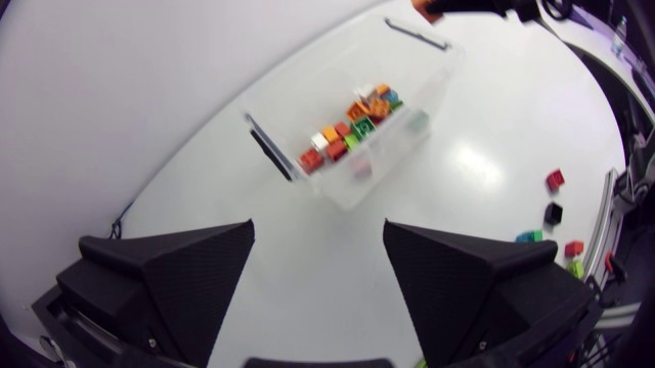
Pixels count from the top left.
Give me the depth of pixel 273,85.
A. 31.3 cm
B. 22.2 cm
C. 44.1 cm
A
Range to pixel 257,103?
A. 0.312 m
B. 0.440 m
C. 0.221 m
A
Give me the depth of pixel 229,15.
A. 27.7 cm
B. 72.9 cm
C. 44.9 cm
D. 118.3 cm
C
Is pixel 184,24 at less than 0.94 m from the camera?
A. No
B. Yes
B
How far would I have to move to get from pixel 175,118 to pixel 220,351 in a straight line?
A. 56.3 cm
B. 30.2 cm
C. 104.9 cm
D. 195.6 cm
A
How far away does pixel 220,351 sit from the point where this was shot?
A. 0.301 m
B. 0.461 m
A
